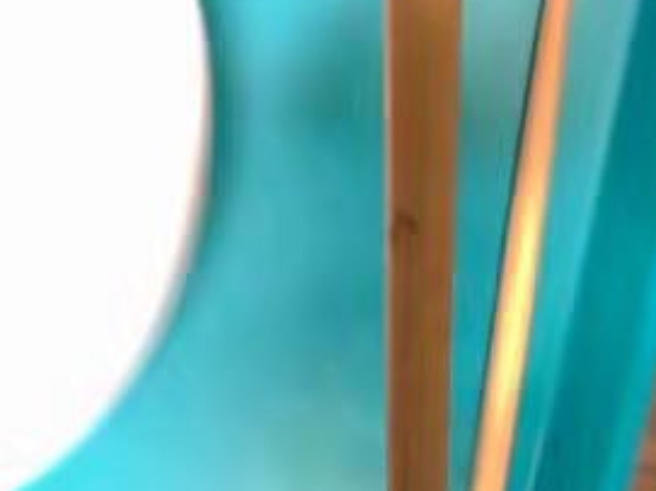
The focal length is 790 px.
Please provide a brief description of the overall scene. The image is a blurry close-up dominated by a teal surface, with a bright white shape with a curved edge on the left. An upright brown strip stands right of centre, and a slanted, shiny orange strip lies beside it. Darker teal areas fill the right side of the view.
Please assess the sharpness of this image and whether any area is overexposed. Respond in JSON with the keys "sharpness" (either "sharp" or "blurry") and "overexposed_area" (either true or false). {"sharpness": "blurry", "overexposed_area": true}
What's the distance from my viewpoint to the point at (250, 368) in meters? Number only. 0.154
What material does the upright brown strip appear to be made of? The upright brown strip appears to be made of wood.
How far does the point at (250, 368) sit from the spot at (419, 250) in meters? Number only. 0.083
